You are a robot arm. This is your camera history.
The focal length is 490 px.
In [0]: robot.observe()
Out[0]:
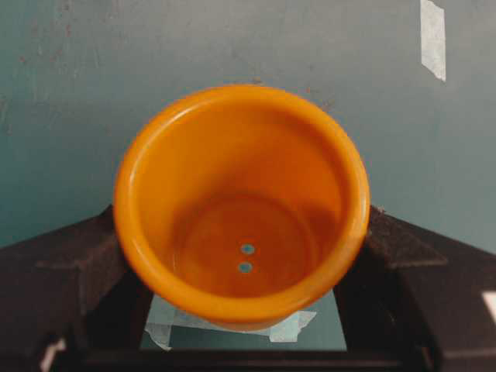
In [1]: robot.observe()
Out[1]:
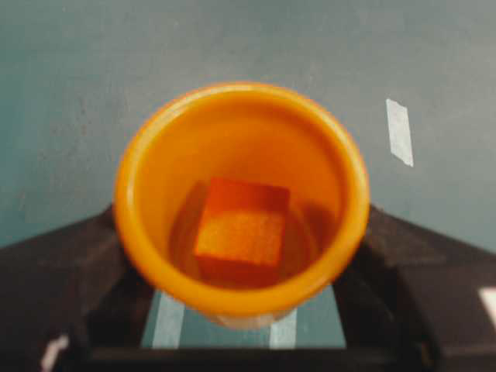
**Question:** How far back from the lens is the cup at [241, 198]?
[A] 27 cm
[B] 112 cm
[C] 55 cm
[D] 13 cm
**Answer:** [D]

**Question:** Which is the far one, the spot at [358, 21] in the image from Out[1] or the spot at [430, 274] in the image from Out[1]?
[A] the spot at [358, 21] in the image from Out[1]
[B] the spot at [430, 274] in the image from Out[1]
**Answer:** [A]

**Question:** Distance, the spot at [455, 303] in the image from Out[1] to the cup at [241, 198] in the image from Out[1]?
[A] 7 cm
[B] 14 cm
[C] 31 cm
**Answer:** [A]

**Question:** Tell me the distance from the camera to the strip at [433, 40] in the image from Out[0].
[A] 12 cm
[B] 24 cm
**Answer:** [B]

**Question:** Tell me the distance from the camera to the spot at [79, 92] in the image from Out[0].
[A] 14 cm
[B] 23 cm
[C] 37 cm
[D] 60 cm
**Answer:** [B]

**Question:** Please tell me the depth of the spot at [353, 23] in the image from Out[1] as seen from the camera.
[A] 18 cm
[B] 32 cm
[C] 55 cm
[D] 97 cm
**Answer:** [B]

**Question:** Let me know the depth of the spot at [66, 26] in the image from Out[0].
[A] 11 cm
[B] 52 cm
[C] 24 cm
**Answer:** [C]

